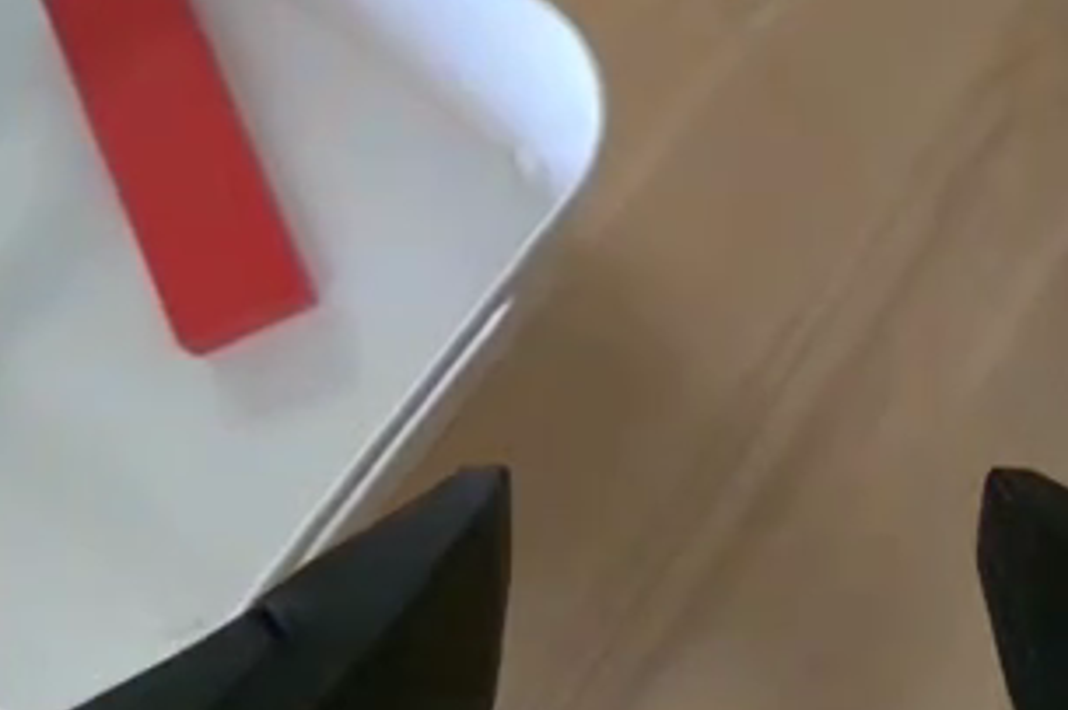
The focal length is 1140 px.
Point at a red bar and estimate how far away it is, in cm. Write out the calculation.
Location: (173, 145)
Opposite edges: (111, 175), (239, 120)
Size in pixels = √((239 − 111)² + (175 − 120)²) = 139 px
Physical size ≈ 3.0 cm
Distance from the camera = focal length × physical size ÷ size in pixels = 1140 × 3.0 ÷ 139 = 24.6 cm
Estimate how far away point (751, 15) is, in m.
0.28
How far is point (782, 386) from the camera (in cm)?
26.1
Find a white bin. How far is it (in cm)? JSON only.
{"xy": [425, 22], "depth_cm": 22.4}
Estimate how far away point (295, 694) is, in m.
0.06
